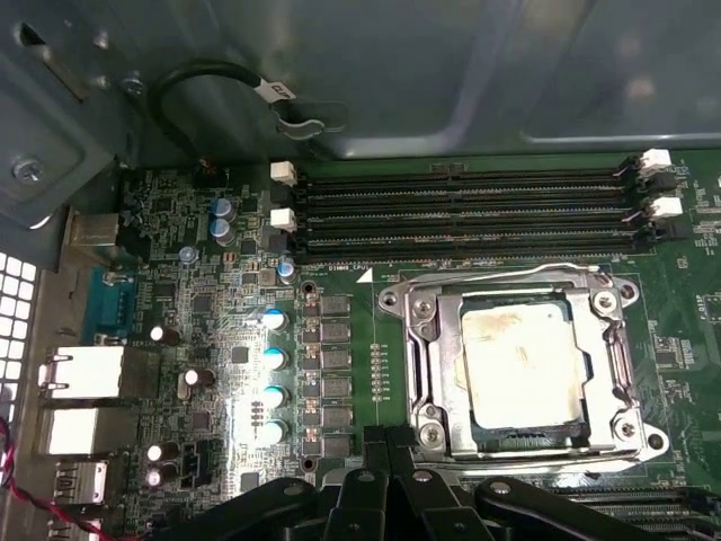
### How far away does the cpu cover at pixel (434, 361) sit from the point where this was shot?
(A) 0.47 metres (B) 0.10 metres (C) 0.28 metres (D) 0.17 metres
(D)

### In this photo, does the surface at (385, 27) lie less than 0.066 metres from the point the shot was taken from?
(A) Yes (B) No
(B)

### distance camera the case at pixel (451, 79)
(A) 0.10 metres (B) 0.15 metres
(B)

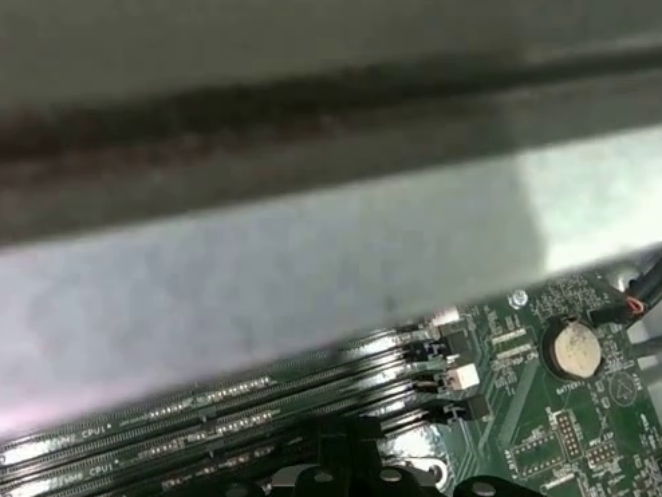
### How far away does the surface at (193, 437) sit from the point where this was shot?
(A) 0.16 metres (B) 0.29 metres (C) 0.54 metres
(A)

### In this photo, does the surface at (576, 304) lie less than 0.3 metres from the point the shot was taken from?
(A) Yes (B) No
(A)

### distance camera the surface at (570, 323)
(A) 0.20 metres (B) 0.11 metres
(A)

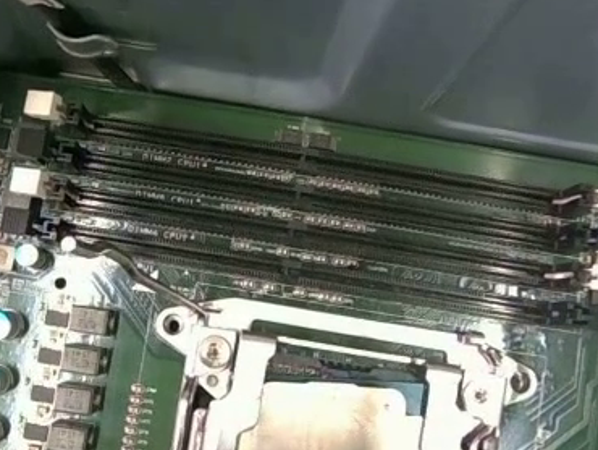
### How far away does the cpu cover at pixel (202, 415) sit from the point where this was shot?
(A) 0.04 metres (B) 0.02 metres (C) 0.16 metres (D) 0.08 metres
(C)

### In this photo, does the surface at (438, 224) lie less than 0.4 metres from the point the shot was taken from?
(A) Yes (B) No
(A)

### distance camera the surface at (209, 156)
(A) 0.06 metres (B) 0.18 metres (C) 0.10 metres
(B)

